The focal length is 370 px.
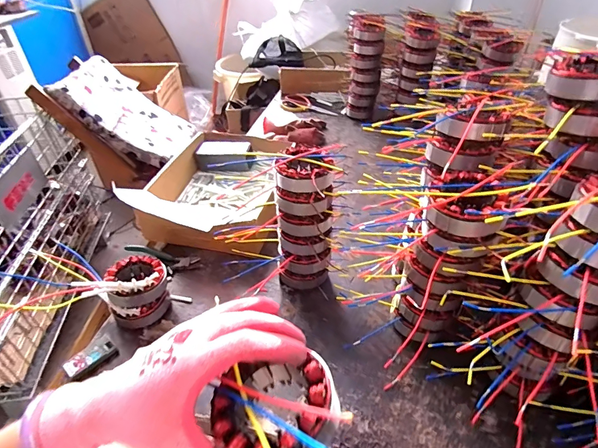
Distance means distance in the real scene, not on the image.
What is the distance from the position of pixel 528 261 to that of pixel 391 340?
0.754 feet

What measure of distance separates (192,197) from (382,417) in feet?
1.874

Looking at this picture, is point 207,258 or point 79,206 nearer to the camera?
point 207,258

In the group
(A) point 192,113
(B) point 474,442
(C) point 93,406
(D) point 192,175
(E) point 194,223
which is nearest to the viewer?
(C) point 93,406

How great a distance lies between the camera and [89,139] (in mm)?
1270

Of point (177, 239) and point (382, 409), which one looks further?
point (177, 239)

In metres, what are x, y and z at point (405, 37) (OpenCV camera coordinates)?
(0.282, -0.492, 0.976)

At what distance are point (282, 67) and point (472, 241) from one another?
3.468 ft

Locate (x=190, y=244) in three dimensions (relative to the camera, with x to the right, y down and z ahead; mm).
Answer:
(-206, 39, 707)

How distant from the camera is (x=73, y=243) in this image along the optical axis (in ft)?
4.254

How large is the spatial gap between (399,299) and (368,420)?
170 millimetres

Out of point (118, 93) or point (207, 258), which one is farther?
point (118, 93)

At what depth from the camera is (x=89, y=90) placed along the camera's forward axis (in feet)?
4.053

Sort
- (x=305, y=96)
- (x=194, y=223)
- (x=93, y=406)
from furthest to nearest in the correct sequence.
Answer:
(x=305, y=96) > (x=194, y=223) > (x=93, y=406)

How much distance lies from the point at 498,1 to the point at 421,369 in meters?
1.423

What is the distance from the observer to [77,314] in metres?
1.192

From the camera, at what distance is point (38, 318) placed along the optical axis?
107.6cm

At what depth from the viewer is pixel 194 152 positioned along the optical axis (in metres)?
0.859

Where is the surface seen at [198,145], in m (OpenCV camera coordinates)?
(-0.235, -0.185, 0.869)

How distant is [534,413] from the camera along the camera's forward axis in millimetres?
465

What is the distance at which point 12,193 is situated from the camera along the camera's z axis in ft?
3.171

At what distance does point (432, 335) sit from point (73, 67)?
4.849 ft

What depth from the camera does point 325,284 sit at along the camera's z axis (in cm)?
63.7
